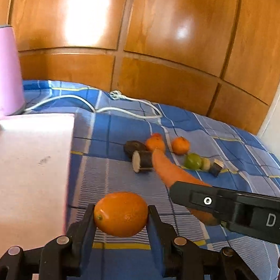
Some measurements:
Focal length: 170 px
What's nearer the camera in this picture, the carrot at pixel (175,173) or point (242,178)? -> carrot at pixel (175,173)
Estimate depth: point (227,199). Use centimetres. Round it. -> 8
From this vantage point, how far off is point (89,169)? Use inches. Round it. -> 9
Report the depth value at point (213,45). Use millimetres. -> 486
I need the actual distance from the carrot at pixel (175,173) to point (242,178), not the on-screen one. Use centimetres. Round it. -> 27
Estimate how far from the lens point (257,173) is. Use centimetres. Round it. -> 37
